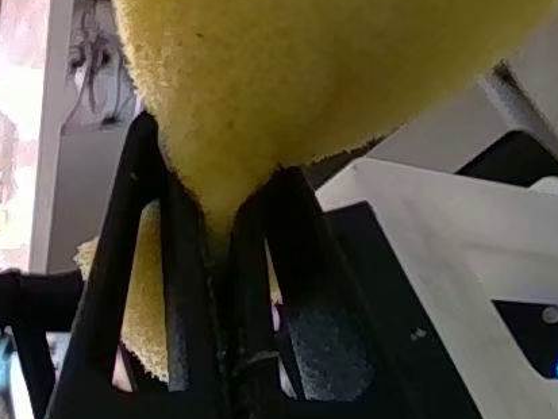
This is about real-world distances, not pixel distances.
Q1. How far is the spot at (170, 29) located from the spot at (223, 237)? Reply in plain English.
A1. The vector from the spot at (170, 29) to the spot at (223, 237) has a length of 2.8cm.

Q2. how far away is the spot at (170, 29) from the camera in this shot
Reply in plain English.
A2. Measured from the camera, the spot at (170, 29) is 9.5cm away.

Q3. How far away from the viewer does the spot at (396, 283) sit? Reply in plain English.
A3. From where the picture was taken, the spot at (396, 283) is about 33.9cm away.

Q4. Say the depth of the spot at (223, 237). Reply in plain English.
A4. Relative to the camera, the spot at (223, 237) sits at a depth of 11.0cm.

